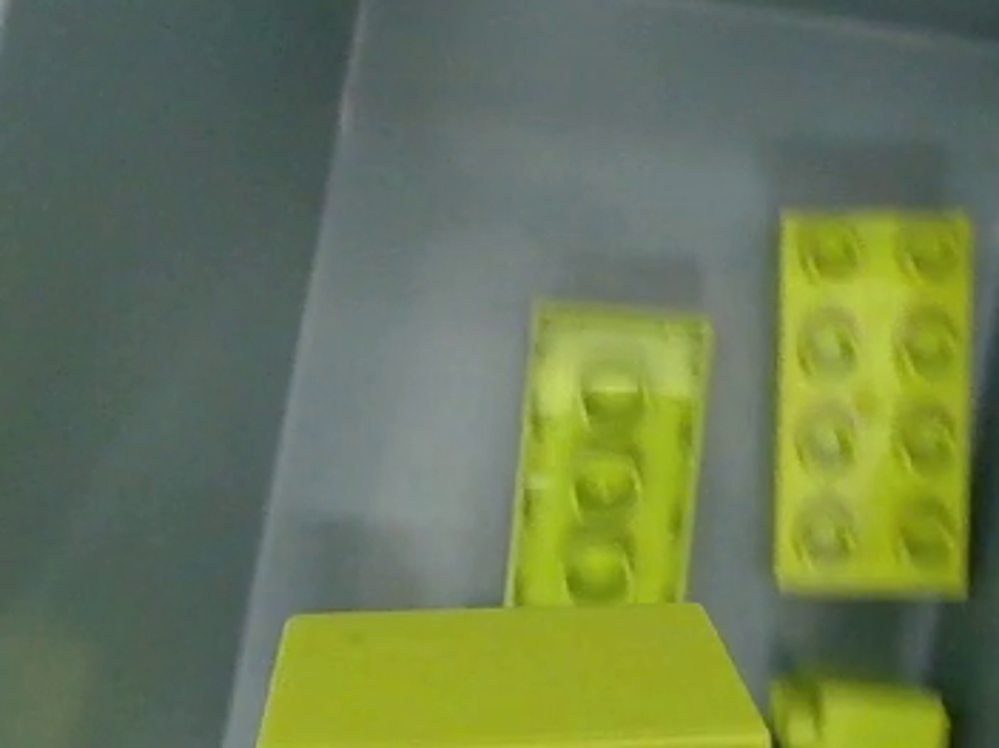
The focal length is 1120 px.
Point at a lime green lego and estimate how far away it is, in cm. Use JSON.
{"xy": [872, 425], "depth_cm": 18.7}
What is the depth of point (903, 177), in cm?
20.6
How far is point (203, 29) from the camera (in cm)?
14.8
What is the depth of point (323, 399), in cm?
21.6
